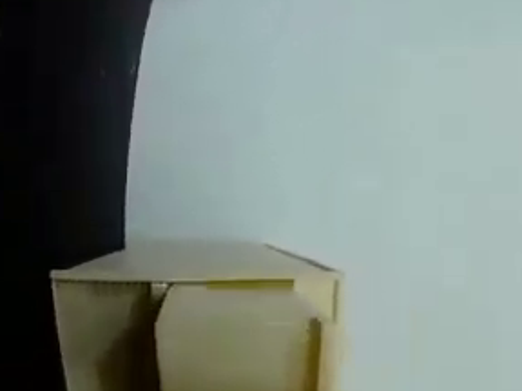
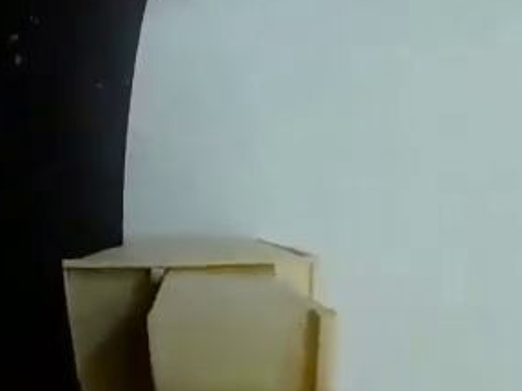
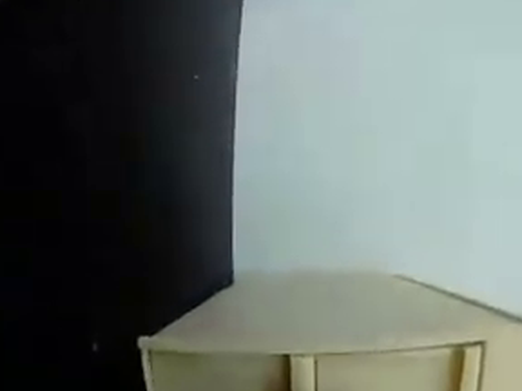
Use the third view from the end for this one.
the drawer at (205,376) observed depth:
10 cm.
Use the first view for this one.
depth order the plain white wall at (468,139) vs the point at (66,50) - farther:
The plain white wall at (468,139).
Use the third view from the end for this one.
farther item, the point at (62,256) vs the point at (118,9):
The point at (118,9).
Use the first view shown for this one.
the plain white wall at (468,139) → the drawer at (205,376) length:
46 cm.
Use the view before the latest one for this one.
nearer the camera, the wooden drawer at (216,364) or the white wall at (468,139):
The wooden drawer.
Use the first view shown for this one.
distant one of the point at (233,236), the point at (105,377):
The point at (233,236).
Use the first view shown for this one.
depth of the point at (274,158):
40 cm.
